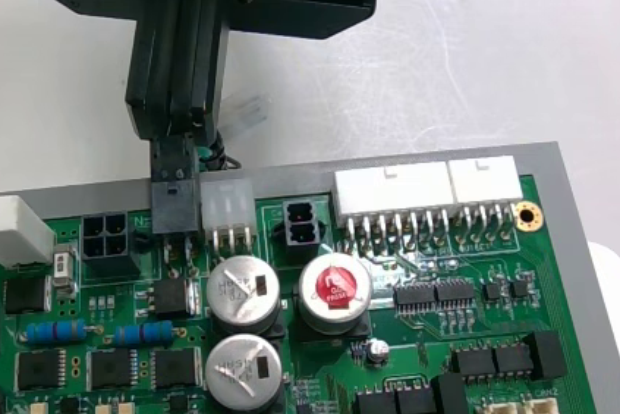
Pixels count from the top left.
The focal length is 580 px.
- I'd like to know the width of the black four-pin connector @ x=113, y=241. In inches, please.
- 0.5 in
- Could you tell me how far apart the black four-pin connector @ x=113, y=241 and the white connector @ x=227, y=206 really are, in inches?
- 1.2 in
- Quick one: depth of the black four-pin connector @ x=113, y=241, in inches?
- 5.8 in
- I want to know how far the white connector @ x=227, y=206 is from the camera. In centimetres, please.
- 15.3 cm
